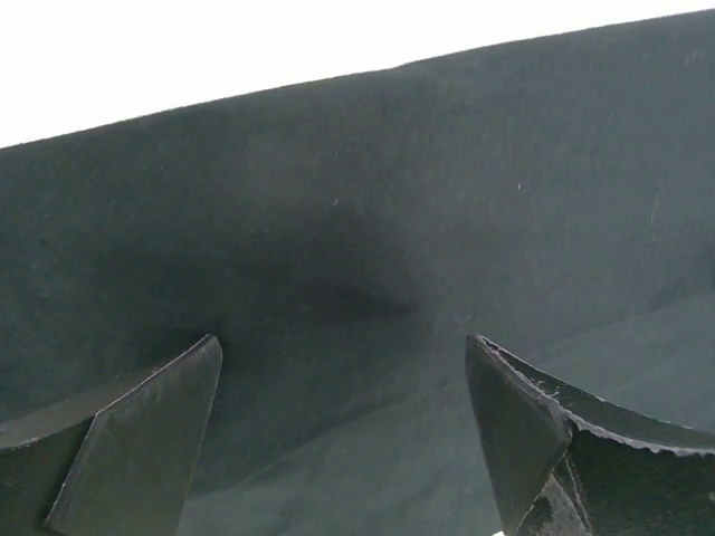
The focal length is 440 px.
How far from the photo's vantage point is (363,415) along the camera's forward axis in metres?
0.19

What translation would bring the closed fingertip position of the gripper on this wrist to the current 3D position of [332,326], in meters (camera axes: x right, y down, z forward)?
(-0.004, -0.004, 0.017)

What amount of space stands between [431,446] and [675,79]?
0.616 ft

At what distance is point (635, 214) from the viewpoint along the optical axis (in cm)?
19.2

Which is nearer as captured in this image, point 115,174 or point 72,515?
point 72,515

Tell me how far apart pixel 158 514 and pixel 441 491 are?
0.515 feet

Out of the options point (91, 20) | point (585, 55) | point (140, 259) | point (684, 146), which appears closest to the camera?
point (91, 20)

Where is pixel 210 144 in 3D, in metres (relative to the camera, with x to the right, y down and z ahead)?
(-0.046, -0.038, 0.131)

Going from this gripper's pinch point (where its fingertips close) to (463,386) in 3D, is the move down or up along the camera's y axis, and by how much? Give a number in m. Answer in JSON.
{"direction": "down", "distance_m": 0.028}

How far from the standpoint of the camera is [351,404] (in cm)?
18.2

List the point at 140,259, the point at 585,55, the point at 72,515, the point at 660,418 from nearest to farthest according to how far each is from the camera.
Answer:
the point at 72,515 → the point at 140,259 → the point at 585,55 → the point at 660,418

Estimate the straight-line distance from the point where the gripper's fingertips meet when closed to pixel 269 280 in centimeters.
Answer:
3.2

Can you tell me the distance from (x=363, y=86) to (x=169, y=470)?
0.403 ft

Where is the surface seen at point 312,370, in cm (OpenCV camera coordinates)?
(-2.0, 3.8, 17.0)

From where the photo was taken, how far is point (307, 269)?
153 mm

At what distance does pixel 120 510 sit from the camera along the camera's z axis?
0.279 feet

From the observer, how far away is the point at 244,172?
0.14 m

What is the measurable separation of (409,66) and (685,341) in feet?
0.70

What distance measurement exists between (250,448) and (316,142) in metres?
0.12

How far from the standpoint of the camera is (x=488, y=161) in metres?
0.16

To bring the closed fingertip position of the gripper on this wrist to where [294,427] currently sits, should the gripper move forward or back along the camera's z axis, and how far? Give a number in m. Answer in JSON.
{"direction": "forward", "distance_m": 0.029}

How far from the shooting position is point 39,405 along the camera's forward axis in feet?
0.47

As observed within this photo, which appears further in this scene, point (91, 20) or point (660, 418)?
point (660, 418)

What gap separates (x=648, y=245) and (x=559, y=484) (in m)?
0.17

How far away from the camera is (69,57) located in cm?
11.3

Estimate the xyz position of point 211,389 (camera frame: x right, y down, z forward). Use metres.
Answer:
(-0.049, 0.037, 0.137)

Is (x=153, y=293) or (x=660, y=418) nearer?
(x=153, y=293)
